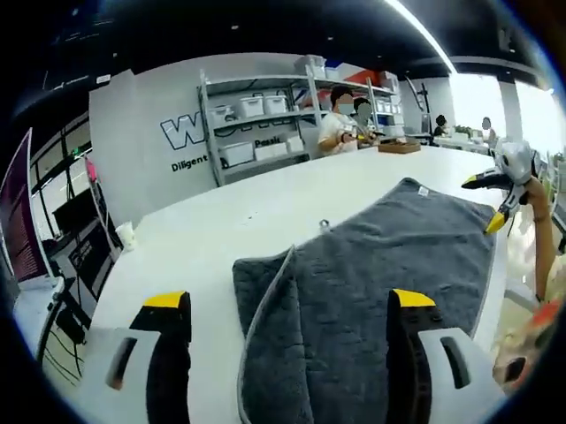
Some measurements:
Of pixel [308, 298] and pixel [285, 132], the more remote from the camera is pixel [285, 132].
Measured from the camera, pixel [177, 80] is 185 centimeters away.
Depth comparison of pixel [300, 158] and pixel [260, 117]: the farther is pixel [300, 158].
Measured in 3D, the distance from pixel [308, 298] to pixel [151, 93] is 299 centimeters.
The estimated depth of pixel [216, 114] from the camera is 189 centimeters.
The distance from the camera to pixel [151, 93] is 170 centimeters.
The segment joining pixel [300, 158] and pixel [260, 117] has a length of 103 centimeters.
